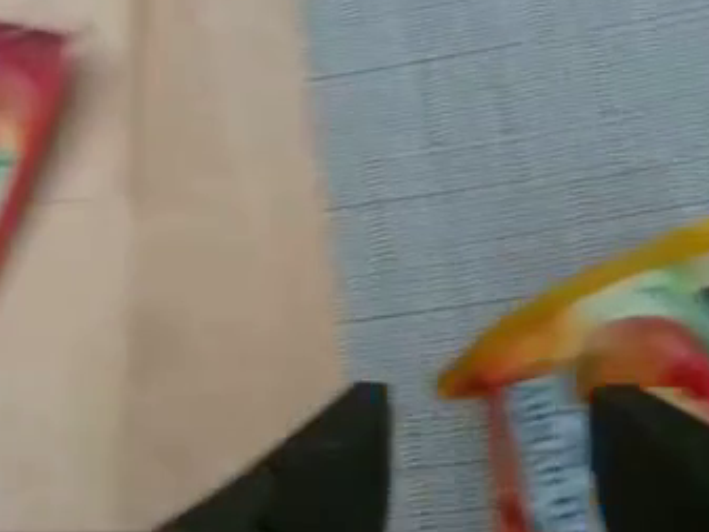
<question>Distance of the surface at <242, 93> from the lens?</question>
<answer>159 millimeters</answer>
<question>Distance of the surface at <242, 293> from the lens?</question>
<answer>150 millimeters</answer>
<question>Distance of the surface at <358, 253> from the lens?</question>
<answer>145 millimeters</answer>
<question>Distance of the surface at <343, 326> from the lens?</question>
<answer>143 millimeters</answer>
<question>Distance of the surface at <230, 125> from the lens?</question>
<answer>158 millimeters</answer>
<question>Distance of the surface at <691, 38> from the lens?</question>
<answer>138 millimeters</answer>
